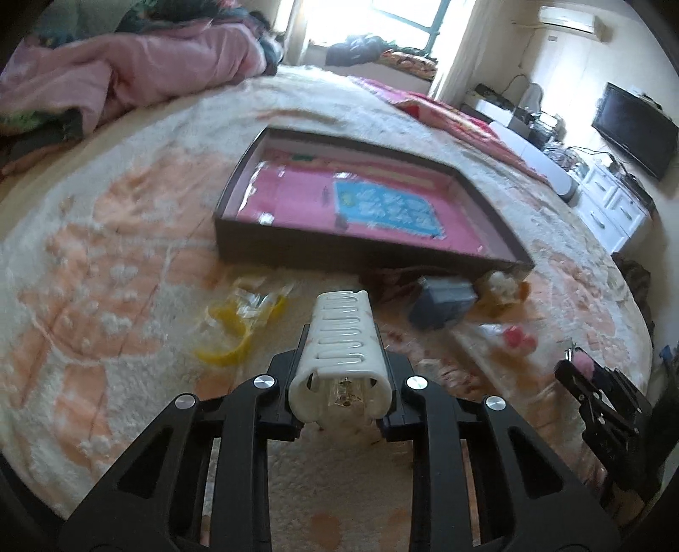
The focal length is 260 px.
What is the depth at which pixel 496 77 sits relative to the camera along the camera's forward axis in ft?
6.511

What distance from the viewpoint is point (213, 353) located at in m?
0.121

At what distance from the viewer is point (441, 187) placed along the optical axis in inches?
14.93

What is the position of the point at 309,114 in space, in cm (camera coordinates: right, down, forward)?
(-6.1, -32.4, 47.3)

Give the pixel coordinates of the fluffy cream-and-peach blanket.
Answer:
(107, 275)

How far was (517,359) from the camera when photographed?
14.8 cm

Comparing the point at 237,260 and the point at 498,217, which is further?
the point at 498,217

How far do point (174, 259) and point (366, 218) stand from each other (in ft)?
0.591

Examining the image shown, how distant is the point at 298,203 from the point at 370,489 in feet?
0.789

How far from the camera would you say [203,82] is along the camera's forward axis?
498mm

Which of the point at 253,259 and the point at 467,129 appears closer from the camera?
the point at 253,259

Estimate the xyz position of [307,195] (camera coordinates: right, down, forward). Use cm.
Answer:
(-3.2, -7.8, 26.4)

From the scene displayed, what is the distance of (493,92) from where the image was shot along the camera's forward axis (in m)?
2.087

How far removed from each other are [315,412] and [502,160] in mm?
1048

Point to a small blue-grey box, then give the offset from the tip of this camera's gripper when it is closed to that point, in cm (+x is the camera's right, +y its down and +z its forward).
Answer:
(444,303), offset (6.8, -1.3, 2.8)

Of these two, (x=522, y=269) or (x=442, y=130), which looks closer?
(x=522, y=269)

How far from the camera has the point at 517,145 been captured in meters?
1.631

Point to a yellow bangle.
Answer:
(231, 328)

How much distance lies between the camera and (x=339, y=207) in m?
0.260

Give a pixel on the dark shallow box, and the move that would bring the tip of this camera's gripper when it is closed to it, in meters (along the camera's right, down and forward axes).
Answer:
[364,255], offset (0.018, -0.045, 0.053)

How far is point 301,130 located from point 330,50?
259.6 cm
